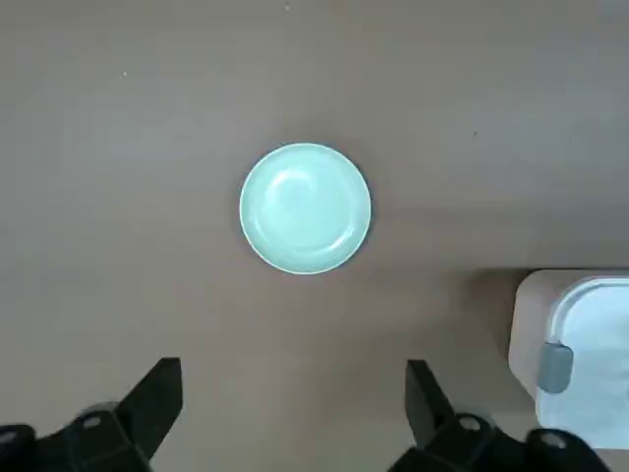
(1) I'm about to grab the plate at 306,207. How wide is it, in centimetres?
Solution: Edge to edge, the plate at 306,207 spans 20.2 centimetres.
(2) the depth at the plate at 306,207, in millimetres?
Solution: Seen from the camera, the plate at 306,207 lies at a depth of 594 millimetres.
